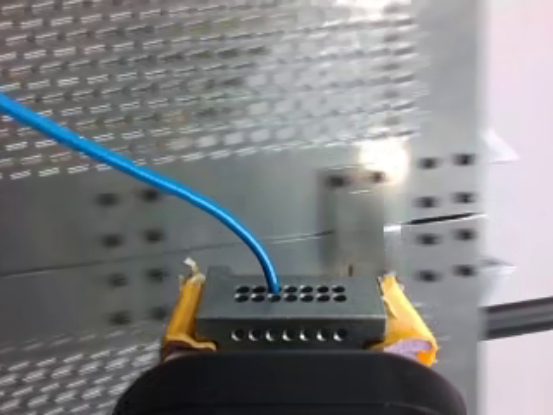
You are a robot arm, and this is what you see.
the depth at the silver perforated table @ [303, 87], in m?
0.387
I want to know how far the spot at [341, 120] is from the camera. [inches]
15.5
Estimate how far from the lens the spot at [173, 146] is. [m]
0.383
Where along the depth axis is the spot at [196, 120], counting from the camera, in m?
0.382
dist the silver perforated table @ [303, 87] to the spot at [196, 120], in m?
0.083
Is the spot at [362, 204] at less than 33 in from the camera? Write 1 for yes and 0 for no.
1
